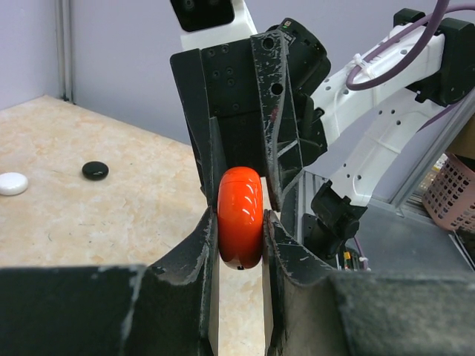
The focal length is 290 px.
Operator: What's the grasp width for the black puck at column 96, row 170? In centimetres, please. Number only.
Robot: 5
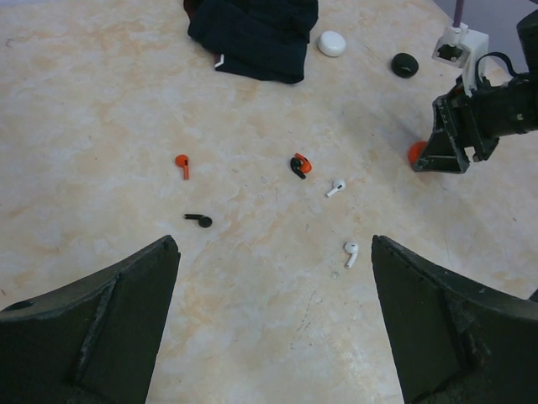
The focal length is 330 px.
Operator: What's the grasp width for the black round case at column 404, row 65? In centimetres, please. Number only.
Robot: 5
